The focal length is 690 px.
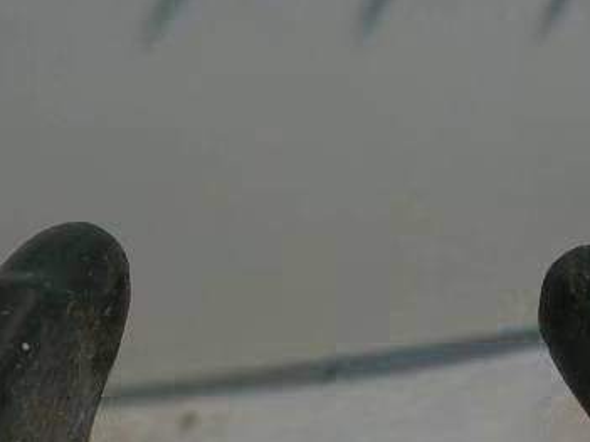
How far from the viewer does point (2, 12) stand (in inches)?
6.90

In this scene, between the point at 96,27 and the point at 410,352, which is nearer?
the point at 96,27

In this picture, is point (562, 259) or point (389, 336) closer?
point (562, 259)

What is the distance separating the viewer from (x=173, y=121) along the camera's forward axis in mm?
196

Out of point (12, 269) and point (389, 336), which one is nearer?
point (12, 269)

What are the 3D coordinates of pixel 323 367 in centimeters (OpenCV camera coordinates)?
(1.0, 5.0, 23.7)

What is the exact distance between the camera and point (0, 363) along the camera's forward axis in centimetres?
6.5

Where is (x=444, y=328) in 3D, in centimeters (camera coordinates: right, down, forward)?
(5.3, 3.8, 24.6)

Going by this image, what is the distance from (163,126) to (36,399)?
5.31 inches

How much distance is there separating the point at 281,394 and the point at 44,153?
0.112m

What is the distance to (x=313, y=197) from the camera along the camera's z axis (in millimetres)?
215

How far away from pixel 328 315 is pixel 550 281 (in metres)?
0.135

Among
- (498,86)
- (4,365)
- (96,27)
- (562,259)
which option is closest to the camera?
(4,365)

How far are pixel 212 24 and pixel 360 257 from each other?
88 mm

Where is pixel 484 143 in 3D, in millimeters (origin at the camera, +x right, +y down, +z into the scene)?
(63, -26, 227)

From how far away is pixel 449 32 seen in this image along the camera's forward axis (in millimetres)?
212

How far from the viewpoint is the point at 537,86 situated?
227 mm

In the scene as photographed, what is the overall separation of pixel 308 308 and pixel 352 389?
3.8cm

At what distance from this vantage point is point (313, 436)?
245 millimetres

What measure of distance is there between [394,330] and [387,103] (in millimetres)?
80

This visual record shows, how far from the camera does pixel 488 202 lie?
0.768 ft

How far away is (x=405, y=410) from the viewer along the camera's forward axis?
25.4 cm

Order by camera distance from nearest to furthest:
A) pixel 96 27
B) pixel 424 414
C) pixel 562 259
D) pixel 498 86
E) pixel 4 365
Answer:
1. pixel 4 365
2. pixel 562 259
3. pixel 96 27
4. pixel 498 86
5. pixel 424 414
